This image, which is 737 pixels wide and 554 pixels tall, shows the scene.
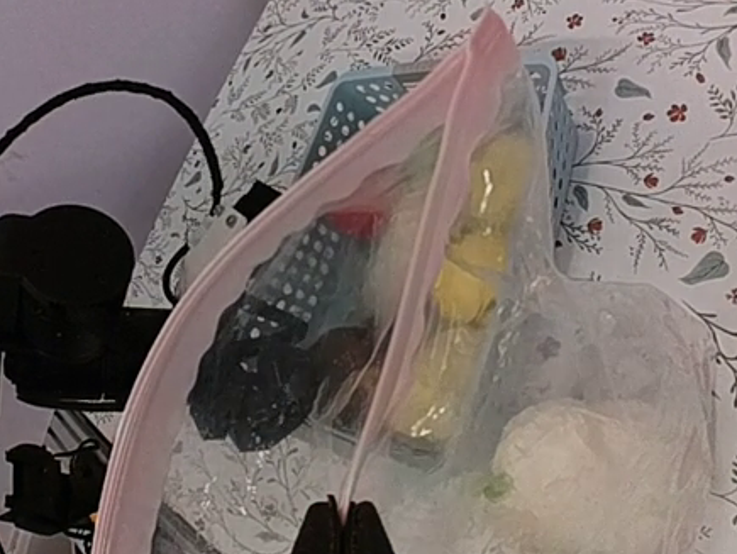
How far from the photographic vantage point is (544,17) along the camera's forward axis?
48.5 cm

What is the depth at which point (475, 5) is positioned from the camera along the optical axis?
54.1 cm

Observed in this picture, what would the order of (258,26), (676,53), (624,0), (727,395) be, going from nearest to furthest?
(727,395) → (676,53) → (624,0) → (258,26)

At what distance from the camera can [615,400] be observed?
1.022 feet

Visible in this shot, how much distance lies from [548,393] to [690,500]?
11.0cm

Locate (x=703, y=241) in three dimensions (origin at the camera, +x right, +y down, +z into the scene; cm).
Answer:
(22.6, -2.0, 34.4)

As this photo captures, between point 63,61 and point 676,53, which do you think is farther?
point 63,61

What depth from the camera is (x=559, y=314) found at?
0.353 m

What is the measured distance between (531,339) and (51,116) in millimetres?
644

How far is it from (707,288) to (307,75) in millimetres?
509

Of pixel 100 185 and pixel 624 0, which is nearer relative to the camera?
pixel 624 0

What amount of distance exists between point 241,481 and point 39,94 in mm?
534

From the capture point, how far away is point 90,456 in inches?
24.73

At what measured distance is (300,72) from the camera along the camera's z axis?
0.676 m

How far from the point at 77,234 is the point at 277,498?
1.024ft

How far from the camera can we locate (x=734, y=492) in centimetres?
28.2

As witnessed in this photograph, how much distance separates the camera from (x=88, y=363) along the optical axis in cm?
27.2

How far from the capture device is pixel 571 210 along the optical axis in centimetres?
41.0

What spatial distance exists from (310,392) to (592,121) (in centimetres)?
29.6

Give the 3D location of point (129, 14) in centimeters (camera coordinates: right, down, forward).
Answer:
(-33.1, -36.2, 69.7)

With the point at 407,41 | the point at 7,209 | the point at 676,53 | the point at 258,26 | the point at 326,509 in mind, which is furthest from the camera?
the point at 258,26

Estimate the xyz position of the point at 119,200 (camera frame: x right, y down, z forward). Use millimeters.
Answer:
(-348, -103, 752)
